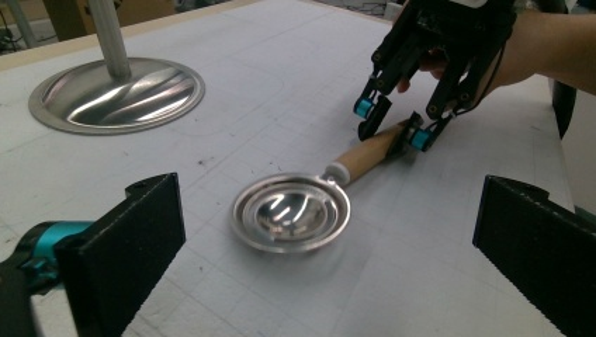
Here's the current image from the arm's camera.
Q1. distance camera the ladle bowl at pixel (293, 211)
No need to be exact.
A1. about 20 cm

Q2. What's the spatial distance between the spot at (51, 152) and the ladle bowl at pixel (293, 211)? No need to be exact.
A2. about 18 cm

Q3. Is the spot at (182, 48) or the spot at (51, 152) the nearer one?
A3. the spot at (51, 152)

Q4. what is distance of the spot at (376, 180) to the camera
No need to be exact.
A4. about 24 cm

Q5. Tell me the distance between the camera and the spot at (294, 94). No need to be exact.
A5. about 33 cm

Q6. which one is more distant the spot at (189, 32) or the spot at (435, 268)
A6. the spot at (189, 32)

